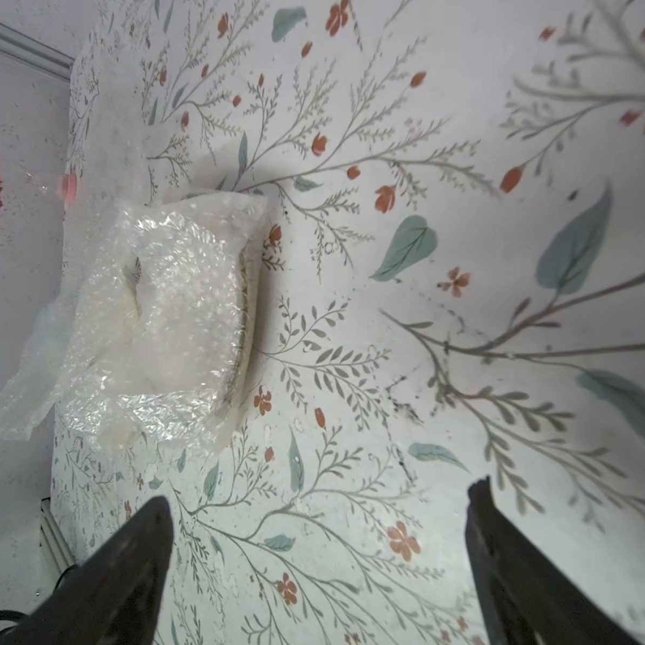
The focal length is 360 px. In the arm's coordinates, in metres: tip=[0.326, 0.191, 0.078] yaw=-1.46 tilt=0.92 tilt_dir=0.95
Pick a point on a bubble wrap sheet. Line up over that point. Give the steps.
Bubble wrap sheet: at (139, 345)
Spot straight below the gripper: (439, 468)
Offset right in the picture ~ -0.169 m
Offset up in the picture ~ 0.045 m
Picture right, in the arm's axes = (cos(yaw), sin(yaw)) = (cos(-1.46), sin(-1.46)) = (0.111, -0.994)
Picture up, in the arm's axes = (-sin(yaw), cos(yaw)) = (0.994, 0.111)
Move = offset right * picture right + offset up * picture up = -0.169 * (0.111, -0.994) + 0.045 * (0.994, 0.111) = (0.026, 0.173) m
Goal = tip + move = (0.326, 0.191) + (0.026, 0.173) = (0.352, 0.364) m
Distance to move = sqrt(0.026**2 + 0.173**2) = 0.175 m
Lined up before moving (within 0.02 m)? 0.175 >= 0.02, so no
